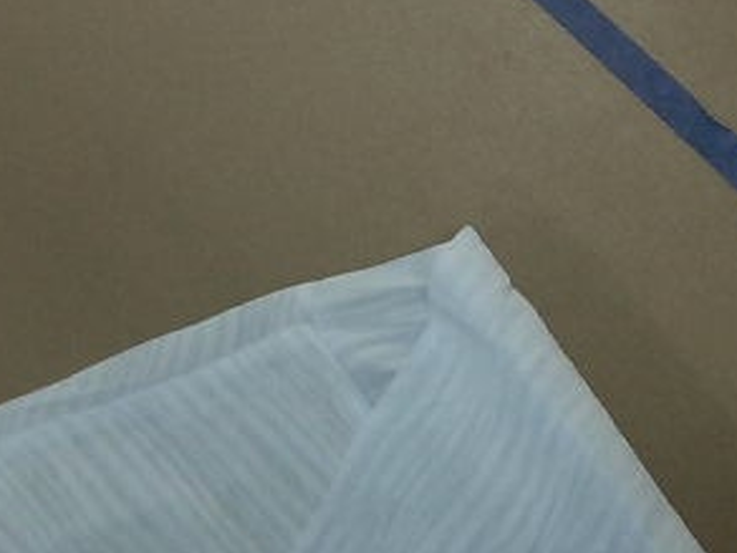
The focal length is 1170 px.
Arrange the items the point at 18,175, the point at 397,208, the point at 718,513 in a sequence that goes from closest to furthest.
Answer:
the point at 718,513
the point at 397,208
the point at 18,175

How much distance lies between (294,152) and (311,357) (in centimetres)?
5.8

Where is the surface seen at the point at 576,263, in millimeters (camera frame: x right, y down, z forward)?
(52, -3, 287)

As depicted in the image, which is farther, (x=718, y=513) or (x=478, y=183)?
(x=478, y=183)

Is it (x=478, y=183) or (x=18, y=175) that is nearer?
(x=478, y=183)

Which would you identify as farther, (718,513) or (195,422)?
(195,422)

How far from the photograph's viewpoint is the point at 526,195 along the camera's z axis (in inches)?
11.66

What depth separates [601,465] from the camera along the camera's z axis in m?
0.262

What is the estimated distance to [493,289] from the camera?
279 millimetres

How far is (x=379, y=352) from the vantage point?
296 mm

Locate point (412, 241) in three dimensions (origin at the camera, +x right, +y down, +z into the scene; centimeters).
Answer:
(1.1, -0.9, 30.4)

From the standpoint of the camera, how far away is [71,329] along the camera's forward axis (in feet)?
1.098

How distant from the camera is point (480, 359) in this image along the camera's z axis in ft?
0.920

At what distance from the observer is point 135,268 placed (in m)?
0.332

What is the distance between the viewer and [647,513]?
255mm

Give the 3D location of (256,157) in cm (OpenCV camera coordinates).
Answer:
(-3.1, -3.3, 32.7)

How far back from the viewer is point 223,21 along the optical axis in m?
0.340

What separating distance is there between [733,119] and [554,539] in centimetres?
11.0

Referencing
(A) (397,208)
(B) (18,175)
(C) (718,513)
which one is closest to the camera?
(C) (718,513)

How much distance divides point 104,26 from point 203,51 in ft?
0.113

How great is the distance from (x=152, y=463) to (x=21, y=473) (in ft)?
0.124

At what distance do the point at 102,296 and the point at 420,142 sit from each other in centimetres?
9.7

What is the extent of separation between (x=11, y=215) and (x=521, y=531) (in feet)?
0.573
